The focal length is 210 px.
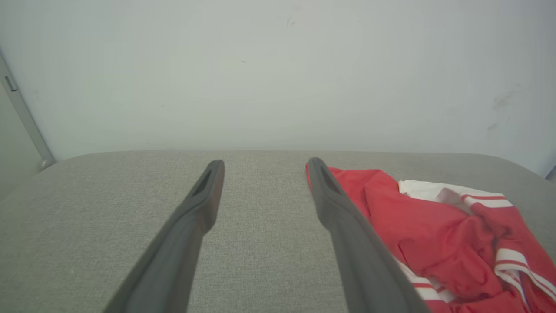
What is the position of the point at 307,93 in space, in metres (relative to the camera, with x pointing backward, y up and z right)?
(-0.570, 0.152, 0.084)

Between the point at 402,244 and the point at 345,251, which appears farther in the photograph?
the point at 402,244

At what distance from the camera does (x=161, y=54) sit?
0.493 metres

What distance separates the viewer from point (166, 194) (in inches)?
12.47

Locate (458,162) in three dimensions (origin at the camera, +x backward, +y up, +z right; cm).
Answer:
(-48.4, -2.9, 42.6)

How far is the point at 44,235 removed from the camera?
245 mm

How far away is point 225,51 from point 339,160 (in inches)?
14.29

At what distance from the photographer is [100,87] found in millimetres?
511

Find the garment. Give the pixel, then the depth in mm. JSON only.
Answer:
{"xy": [434, 231], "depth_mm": 202}

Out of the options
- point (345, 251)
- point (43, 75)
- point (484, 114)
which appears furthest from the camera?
point (484, 114)

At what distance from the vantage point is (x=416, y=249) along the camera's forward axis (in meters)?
0.200

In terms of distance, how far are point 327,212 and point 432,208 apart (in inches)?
8.72

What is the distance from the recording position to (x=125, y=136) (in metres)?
0.582

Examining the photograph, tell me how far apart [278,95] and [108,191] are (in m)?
0.415

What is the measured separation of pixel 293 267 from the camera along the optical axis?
0.232m

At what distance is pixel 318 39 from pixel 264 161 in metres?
0.328

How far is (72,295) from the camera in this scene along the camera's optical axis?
0.192 meters

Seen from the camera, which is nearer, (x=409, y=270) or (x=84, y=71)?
(x=409, y=270)
